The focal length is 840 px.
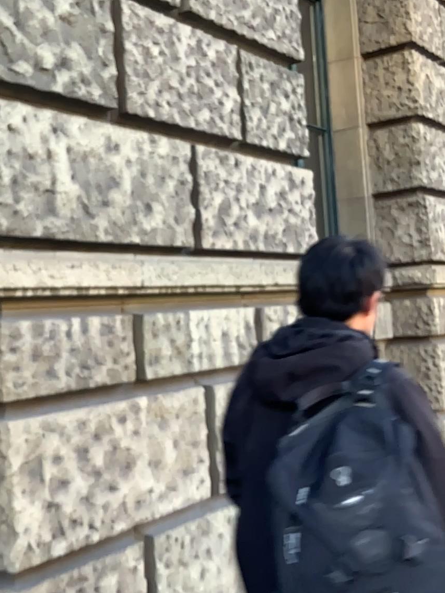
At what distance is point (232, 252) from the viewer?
3683 mm

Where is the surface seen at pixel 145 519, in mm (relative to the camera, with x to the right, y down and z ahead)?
(-280, 811, 3114)

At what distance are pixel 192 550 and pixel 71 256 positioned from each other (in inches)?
49.8

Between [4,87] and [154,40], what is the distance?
0.91 m

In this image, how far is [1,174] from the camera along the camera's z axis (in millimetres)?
2581

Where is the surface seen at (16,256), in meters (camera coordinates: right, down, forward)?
(-0.66, -0.13, 2.69)

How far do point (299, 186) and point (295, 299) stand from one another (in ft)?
7.77

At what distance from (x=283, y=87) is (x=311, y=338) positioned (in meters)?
2.60

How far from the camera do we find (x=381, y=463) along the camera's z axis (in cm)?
174

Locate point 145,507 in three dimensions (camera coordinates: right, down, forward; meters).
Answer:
(-0.28, 0.77, 3.12)

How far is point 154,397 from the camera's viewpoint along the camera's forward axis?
10.5ft

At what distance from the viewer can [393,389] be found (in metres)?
1.86

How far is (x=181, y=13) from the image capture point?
353cm

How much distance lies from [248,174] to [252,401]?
2.08 m

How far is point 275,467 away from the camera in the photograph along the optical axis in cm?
181

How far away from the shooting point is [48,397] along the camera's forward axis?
9.30 ft

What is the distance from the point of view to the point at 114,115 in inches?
121
